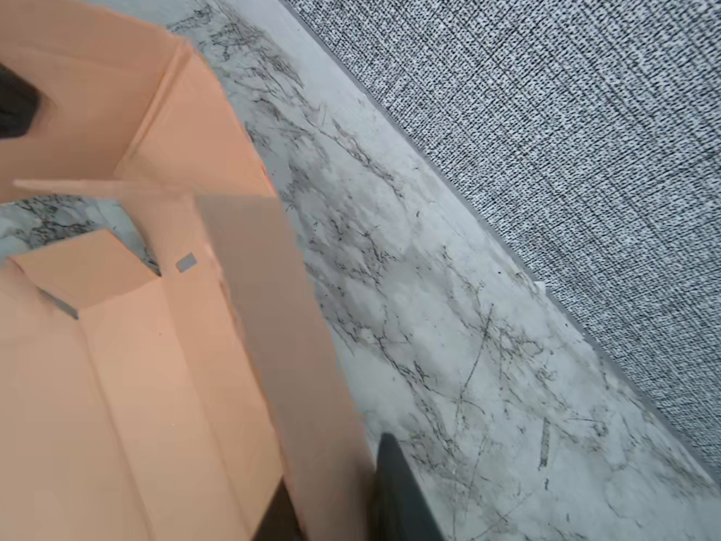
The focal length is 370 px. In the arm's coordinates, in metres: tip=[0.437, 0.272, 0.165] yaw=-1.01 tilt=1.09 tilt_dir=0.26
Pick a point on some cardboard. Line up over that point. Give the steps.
Cardboard: pixel (88, 408)
Where the gripper would land: (218, 474)
Offset right in the image ≈ -0.071 m
Offset up in the image ≈ 0.024 m
Image right, in the arm's axes = (cos(yaw), sin(yaw)) = (cos(-1.01), sin(-1.01)) = (0.532, -0.847)
Image up, in the arm's axes = (-sin(yaw), cos(yaw)) = (0.847, 0.532)
Move = offset right × image right + offset up × image up = -0.071 × (0.532, -0.847) + 0.024 × (0.847, 0.532) = (-0.017, 0.073) m
Goal = tip + move = (0.437, 0.272) + (-0.017, 0.073) = (0.420, 0.345) m
Length of the move = √((-0.017)² + 0.073²) = 0.075 m
Already lined up (within 0.02 m)? 0.075 ≥ 0.02, so no
